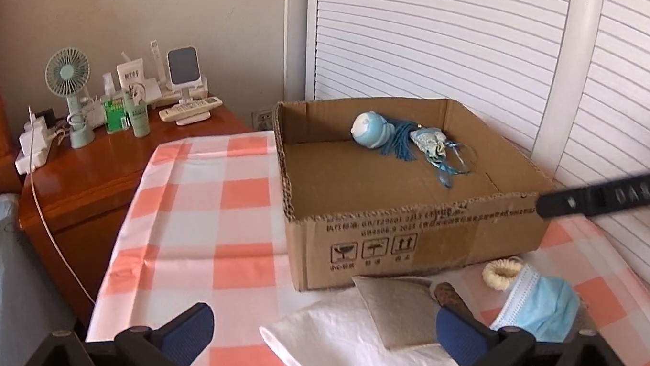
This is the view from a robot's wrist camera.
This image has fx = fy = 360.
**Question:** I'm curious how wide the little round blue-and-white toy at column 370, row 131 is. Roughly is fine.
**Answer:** Something like 0.05 meters.

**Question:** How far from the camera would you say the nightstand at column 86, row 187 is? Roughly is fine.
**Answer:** 0.48 meters.

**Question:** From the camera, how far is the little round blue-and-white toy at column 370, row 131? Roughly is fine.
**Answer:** About 0.42 meters from the camera.

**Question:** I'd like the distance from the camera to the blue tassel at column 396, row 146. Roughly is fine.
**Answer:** Estimated at 0.45 meters.

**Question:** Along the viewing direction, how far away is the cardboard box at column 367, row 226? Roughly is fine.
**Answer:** Approximately 0.24 meters.

